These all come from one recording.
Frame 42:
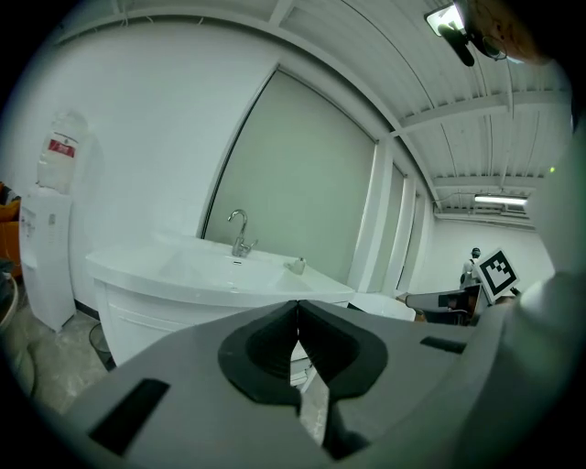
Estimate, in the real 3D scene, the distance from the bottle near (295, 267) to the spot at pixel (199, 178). 0.77 metres
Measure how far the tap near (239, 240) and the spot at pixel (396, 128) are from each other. 2.33 metres
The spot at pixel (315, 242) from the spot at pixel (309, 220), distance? 0.22 metres
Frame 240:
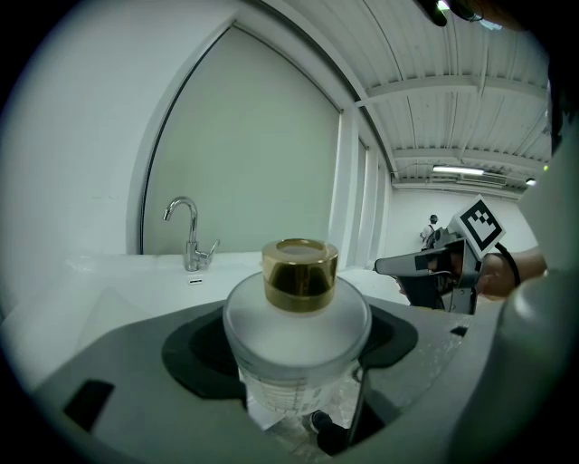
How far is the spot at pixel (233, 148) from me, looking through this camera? 0.68 metres
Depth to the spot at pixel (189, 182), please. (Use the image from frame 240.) 0.56 metres
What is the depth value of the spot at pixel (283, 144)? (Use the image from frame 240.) 0.92 metres
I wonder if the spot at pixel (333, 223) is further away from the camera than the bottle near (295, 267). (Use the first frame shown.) yes
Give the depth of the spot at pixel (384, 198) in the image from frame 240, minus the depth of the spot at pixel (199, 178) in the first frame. 2.07 metres
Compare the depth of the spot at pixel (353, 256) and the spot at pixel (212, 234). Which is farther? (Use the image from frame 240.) the spot at pixel (353, 256)
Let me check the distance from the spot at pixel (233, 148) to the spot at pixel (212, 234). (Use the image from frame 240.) 0.50 metres
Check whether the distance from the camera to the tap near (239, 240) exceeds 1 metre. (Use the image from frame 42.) no
